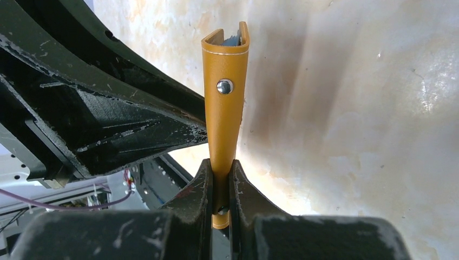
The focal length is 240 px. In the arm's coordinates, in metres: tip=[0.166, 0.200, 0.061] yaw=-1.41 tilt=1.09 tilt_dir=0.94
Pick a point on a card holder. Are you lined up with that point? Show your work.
Card holder: at (224, 124)
Where the gripper would land, going straight down: (275, 152)
Gap right in the picture ≈ 0.033 m (measured in the arm's xy plane; from this camera angle, the point appears left of the landing spot)
Gap up in the picture ≈ 0.032 m
Picture right, in the arm's axes = (cos(yaw), sin(yaw)) = (cos(-1.41), sin(-1.41)) = (0.160, -0.987)
Picture up, in the arm's axes = (-sin(yaw), cos(yaw)) = (0.987, 0.160)
Move = gap right × picture right + gap up × picture up = 0.033 × (0.160, -0.987) + 0.032 × (0.987, 0.160) = (0.037, -0.027) m
Goal = tip + move = (0.166, 0.200) + (0.037, -0.027) = (0.203, 0.173) m
Distance to move = √(0.037² + (-0.027)²) = 0.046 m
Lined up (within 0.02 m)? 0.046 ≥ 0.02, so no
